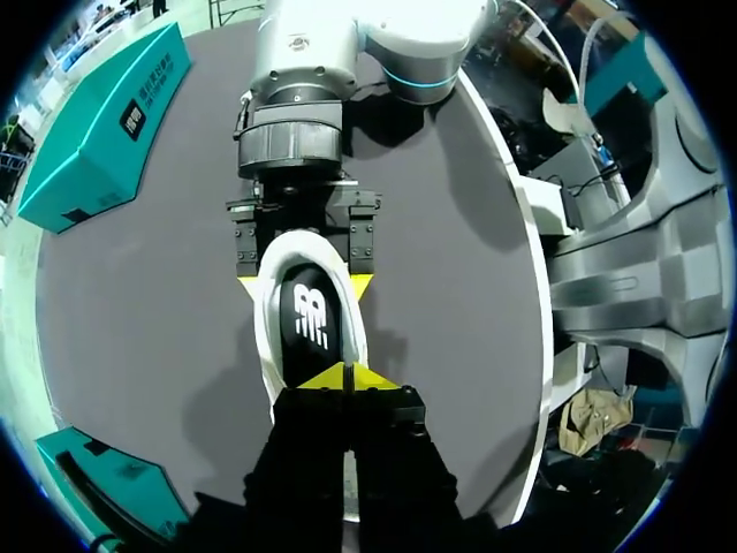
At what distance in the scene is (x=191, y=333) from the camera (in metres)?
0.226

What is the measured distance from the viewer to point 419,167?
31.3cm

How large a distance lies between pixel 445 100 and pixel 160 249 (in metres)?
0.529

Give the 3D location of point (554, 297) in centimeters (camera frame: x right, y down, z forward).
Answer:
(54.0, 6.2, 51.9)

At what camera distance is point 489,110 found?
4.525 feet

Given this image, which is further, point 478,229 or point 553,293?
point 553,293

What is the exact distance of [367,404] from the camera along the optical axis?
78 mm

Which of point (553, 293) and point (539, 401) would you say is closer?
point (539, 401)

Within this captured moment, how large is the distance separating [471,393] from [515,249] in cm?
22.5

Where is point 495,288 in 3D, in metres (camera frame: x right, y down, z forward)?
(0.190, 0.018, 0.305)

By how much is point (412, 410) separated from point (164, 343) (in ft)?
0.968

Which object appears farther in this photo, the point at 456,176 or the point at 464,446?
the point at 456,176

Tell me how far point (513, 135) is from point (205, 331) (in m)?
2.066

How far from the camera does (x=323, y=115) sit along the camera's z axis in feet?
0.495

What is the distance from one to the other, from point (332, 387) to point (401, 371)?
0.193 meters

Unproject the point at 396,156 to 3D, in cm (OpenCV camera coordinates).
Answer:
(5.1, -16.7, 31.0)

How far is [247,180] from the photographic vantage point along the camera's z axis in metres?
0.267

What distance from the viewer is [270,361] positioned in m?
0.164

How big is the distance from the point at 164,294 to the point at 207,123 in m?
0.262

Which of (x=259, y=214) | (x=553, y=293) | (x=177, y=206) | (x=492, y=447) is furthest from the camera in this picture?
(x=553, y=293)

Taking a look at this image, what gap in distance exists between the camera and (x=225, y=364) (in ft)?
0.752

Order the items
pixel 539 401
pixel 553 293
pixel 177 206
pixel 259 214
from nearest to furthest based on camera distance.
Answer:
pixel 259 214 → pixel 177 206 → pixel 539 401 → pixel 553 293

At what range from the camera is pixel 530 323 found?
310mm
